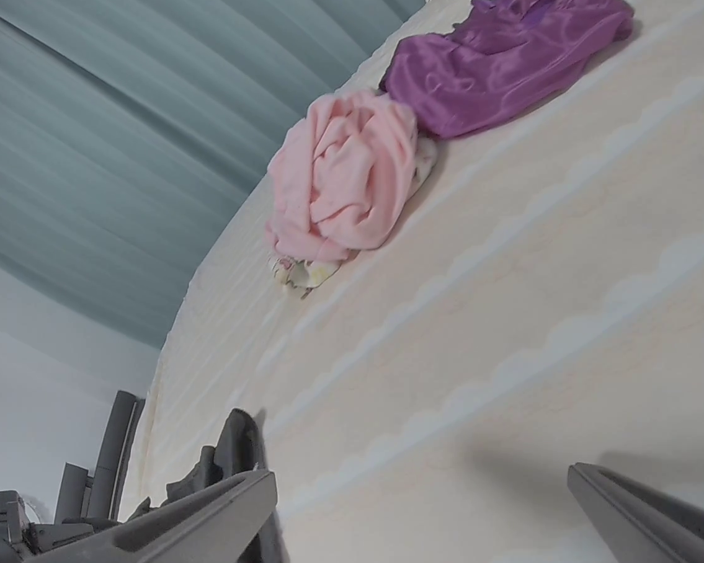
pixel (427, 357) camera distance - 0.171 metres
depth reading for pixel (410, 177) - 0.247 metres
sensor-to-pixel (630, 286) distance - 0.099 metres
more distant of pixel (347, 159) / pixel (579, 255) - pixel (347, 159)
